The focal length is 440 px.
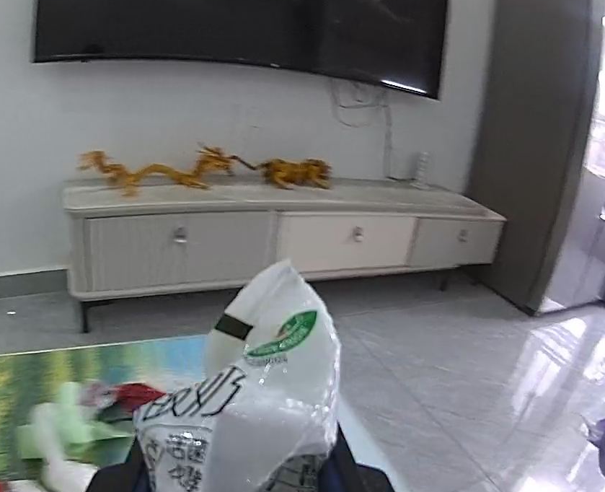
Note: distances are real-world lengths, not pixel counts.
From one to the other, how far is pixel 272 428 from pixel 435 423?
3.910ft

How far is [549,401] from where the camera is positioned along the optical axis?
130.4cm

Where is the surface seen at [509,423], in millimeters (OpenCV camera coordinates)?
(650, 505, 1170)

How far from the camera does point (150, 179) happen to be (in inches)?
54.07

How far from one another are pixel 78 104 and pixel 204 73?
0.426m

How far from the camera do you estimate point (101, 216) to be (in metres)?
1.134

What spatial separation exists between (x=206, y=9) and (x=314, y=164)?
671mm

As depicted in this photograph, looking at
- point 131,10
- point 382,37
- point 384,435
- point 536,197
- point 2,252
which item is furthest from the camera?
point 536,197

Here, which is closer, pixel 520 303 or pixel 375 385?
pixel 375 385

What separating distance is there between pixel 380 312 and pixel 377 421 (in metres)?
0.632

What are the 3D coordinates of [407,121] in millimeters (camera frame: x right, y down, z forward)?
(469, -557, 1881)

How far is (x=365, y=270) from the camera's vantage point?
169.3 centimetres

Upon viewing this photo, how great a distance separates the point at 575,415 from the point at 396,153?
4.216 ft

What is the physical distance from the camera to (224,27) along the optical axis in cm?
132.1

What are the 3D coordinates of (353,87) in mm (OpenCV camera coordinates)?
(216, -636, 1694)

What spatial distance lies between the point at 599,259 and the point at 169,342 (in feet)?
7.670

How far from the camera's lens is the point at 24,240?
1.313 metres

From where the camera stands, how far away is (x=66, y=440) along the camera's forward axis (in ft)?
0.948

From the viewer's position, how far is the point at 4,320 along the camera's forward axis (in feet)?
3.973

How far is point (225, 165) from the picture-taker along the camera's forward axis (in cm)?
144.7

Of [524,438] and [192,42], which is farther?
[192,42]

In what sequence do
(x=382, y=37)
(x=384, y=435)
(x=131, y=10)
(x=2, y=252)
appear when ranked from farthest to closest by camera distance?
(x=382, y=37), (x=2, y=252), (x=131, y=10), (x=384, y=435)

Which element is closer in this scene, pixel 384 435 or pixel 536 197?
pixel 384 435
